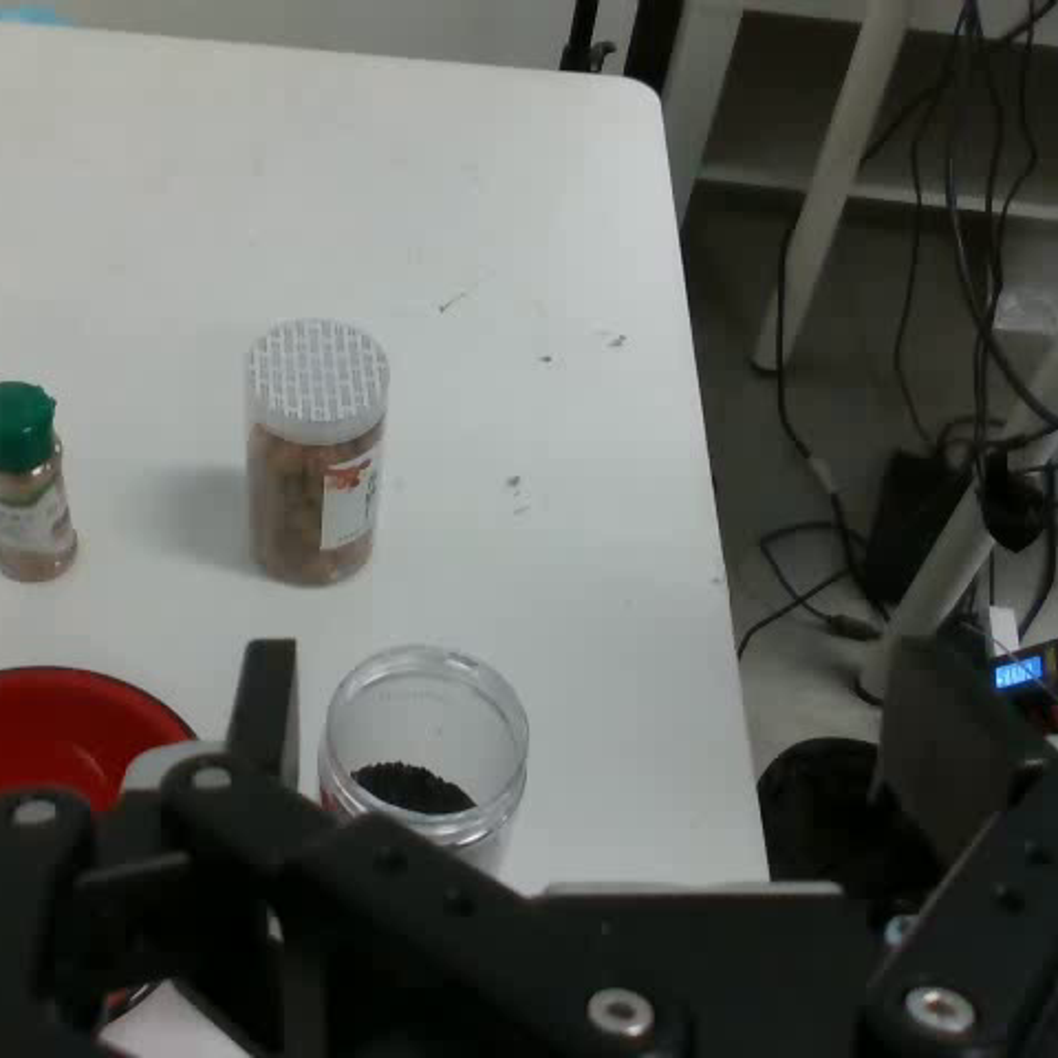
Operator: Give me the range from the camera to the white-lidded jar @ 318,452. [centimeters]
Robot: 57.9 cm.
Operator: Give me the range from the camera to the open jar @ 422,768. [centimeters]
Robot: 40.6 cm.
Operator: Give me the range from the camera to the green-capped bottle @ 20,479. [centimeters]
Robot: 58.9 cm.
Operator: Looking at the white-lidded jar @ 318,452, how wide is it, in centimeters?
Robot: roughly 6.2 cm
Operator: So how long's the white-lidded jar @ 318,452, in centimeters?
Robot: About 13.1 cm, I think.
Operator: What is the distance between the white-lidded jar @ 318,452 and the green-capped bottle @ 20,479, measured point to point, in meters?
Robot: I'd say 0.132 m.
